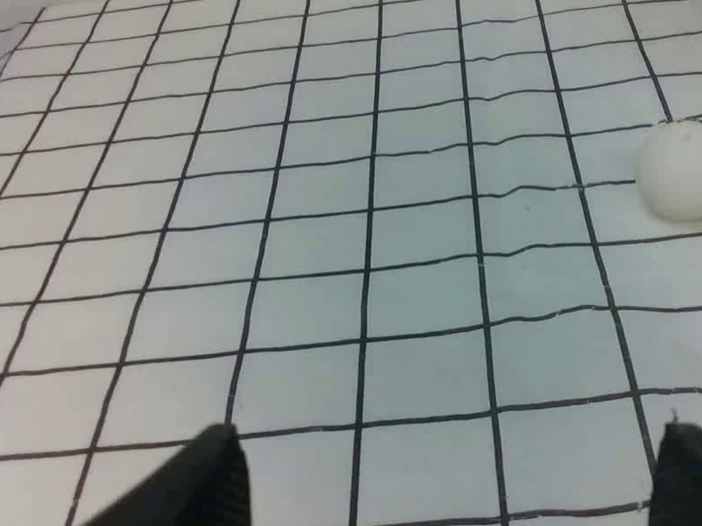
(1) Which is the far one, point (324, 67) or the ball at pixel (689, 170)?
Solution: Point (324, 67)
